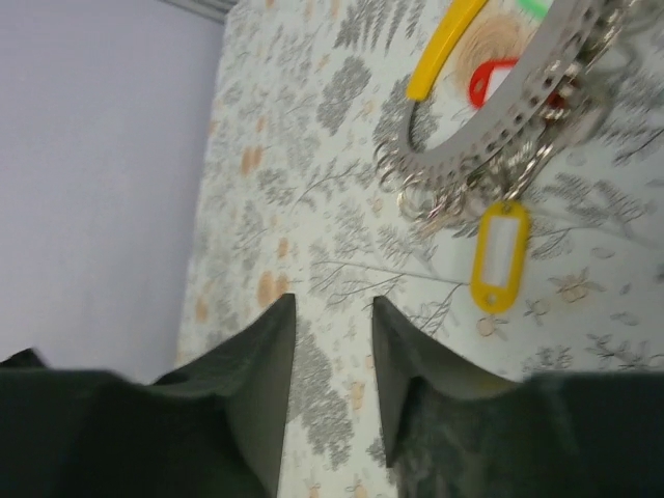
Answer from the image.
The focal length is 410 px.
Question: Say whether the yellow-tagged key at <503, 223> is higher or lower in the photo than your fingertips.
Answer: Higher

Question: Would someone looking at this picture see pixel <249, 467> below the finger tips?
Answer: Yes

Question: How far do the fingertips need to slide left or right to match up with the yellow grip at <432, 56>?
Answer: 52 mm to the right

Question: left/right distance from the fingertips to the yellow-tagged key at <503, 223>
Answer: 72 mm to the right

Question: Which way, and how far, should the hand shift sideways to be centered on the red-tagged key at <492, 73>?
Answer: 71 mm to the right

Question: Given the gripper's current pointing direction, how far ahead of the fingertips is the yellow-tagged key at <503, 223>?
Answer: Approximately 39 mm

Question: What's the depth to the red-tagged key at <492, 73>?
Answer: Approximately 183 mm

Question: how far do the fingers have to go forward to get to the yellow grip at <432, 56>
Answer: Approximately 139 mm

